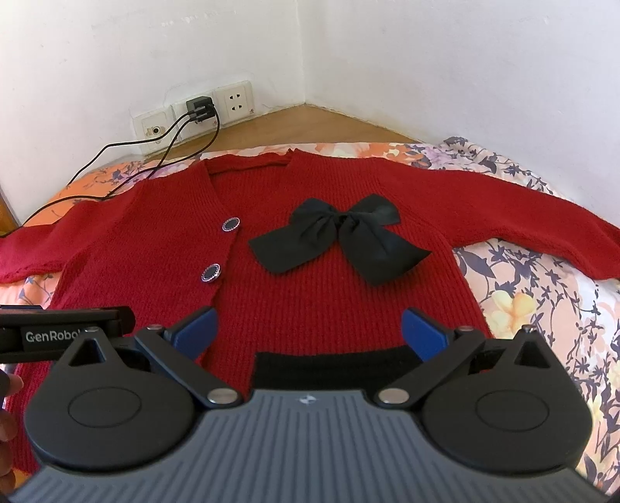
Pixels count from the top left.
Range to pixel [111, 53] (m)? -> 0.361m.
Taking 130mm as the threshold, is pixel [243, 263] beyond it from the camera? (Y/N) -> Y.
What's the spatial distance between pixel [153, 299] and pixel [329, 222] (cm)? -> 19.0cm.
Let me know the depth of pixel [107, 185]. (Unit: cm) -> 42.6cm.
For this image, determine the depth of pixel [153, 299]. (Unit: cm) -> 23.8cm.
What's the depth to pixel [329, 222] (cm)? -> 29.6cm.
